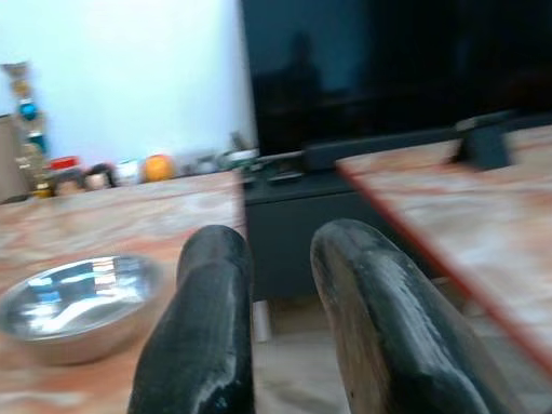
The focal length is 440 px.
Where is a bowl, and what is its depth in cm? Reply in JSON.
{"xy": [77, 307], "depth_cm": 39.0}
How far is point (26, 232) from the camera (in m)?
0.691
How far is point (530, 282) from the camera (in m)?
0.344
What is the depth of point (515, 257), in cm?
38.4
